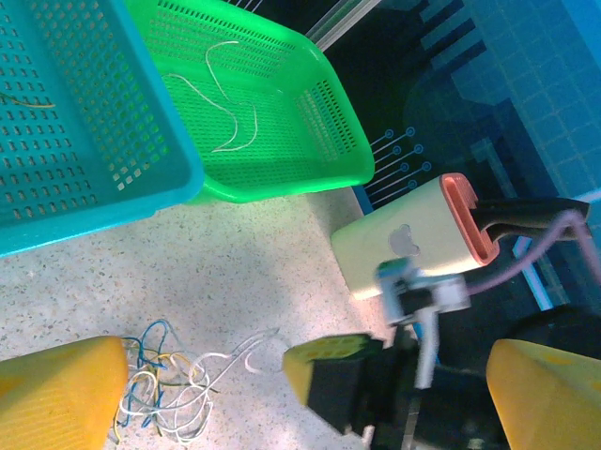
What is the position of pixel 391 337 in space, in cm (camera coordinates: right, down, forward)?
(15.1, 18.8, 60.9)

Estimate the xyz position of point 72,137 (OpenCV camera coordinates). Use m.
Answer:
(-0.219, -0.084, 0.348)

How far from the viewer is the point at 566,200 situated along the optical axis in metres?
0.462

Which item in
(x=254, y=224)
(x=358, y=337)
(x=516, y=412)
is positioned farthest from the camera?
(x=254, y=224)

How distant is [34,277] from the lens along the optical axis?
0.953 ft

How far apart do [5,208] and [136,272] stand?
0.381 feet

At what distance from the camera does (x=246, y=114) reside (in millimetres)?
557

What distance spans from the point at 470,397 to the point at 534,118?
0.506 meters

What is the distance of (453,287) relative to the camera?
231 mm

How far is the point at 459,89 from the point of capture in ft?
2.060

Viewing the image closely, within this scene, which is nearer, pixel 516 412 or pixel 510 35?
pixel 516 412

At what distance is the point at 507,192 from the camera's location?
604 mm

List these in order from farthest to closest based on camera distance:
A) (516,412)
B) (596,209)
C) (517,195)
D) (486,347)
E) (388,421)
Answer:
1. (486,347)
2. (517,195)
3. (596,209)
4. (388,421)
5. (516,412)

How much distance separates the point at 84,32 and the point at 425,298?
373mm

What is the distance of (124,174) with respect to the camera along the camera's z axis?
34.3cm

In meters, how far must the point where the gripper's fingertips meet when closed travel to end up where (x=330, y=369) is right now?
0.173

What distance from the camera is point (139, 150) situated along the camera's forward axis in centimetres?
32.9

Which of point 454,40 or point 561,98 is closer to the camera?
point 561,98

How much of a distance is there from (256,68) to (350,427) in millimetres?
520

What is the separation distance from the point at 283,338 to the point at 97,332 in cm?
21.2

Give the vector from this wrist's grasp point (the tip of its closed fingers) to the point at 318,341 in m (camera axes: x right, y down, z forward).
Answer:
(0.014, 0.061, 0.204)

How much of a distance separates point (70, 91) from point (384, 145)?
1.775 feet

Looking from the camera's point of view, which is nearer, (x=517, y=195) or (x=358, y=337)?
(x=358, y=337)

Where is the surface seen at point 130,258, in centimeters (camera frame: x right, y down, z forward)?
(-16.4, 3.3, 35.2)

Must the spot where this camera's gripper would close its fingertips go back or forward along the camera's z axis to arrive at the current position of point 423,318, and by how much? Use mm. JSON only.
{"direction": "forward", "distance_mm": 138}

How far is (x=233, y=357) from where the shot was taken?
0.389m

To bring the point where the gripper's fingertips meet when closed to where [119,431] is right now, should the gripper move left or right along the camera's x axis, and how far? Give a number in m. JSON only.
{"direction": "left", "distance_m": 0.147}
